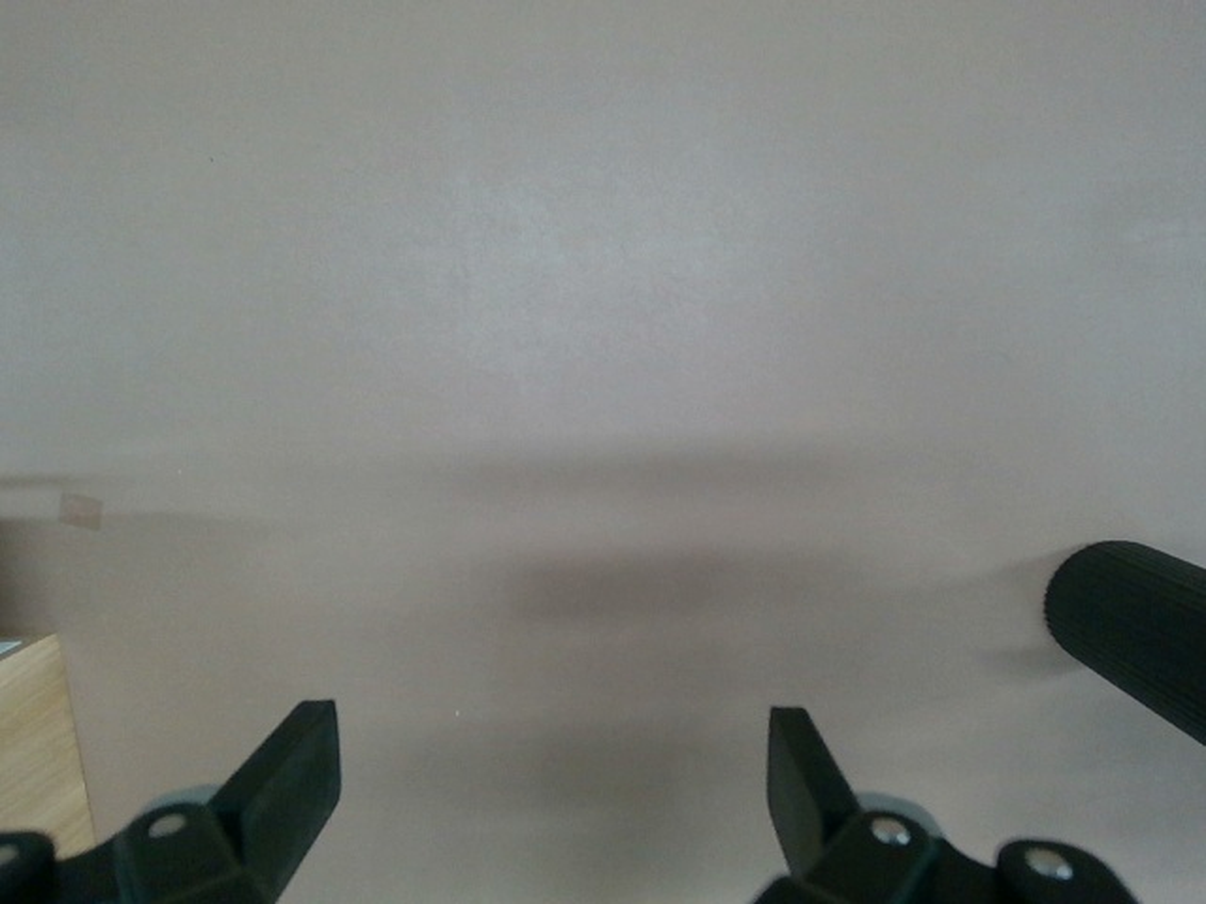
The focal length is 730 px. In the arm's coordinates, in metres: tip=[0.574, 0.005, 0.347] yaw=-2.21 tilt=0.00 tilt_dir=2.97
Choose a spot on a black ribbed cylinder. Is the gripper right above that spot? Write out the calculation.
Black ribbed cylinder: at (1131, 622)
Where the gripper would land: (586, 481)
Gap right in the image ≈ 0.335 m
Gap up in the image ≈ -0.080 m
Image right, in the arm's axes = (cos(yaw), sin(yaw)) = (cos(-2.21), sin(-2.21)) = (-0.597, -0.803)
Image up, in the arm's axes = (-sin(yaw), cos(yaw)) = (0.803, -0.597)
Move = gap right × image right + gap up × image up = 0.335 × (-0.597, -0.803) + (-0.080) × (0.803, -0.597) = (-0.264, -0.221) m
New position = tip + move = (0.574, 0.005) + (-0.264, -0.221) = (0.310, -0.216) m
Distance to move = √((-0.264)² + (-0.221)²) = 0.344 m
Lined up (within 0.02 m)? 0.344 ≥ 0.02, so no
